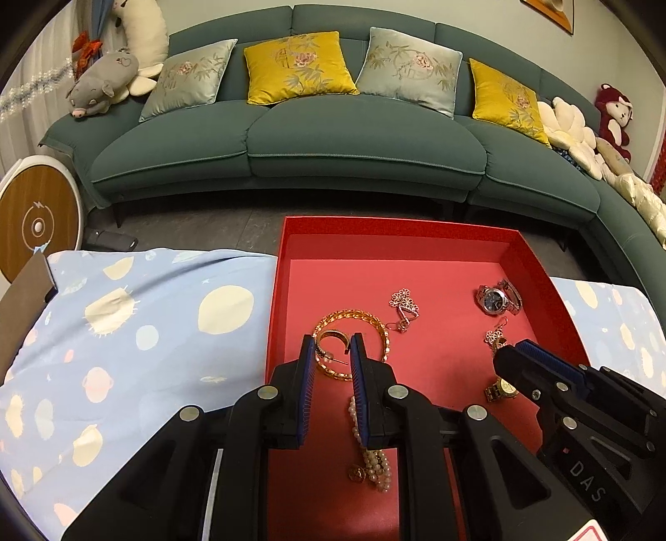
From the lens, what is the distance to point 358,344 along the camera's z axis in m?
0.108

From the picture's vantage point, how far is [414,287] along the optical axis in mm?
226

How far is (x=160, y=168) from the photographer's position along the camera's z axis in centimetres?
60.9

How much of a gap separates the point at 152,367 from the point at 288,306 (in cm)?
12.6

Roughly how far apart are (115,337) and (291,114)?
2.387 feet

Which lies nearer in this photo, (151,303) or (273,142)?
(151,303)

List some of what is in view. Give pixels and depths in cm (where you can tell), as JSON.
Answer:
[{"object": "red tray", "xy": [397, 223], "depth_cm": 21.3}, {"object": "silver wristwatch", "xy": [497, 296], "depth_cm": 20.0}, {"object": "pale blue planet-print cloth", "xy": [137, 333], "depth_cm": 17.6}, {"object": "pearl bracelet", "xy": [374, 462]}, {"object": "gold hoop earring", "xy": [328, 341]}, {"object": "gold chain bracelet", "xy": [374, 322]}]

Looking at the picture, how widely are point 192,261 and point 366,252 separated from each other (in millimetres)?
168

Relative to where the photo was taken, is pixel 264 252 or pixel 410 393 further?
pixel 264 252

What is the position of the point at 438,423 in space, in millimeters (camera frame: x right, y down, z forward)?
(30, 41, 61)

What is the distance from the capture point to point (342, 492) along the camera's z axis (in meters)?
0.117

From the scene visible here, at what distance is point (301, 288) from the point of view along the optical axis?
217mm

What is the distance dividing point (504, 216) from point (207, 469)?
1328mm

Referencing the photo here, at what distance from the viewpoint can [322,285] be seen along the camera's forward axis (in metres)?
0.220

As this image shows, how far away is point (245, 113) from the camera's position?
26.36 inches

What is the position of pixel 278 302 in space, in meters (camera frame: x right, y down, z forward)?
(-0.036, 0.014, 0.161)

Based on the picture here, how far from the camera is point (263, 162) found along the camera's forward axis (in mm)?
642

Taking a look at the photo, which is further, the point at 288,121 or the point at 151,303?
the point at 288,121
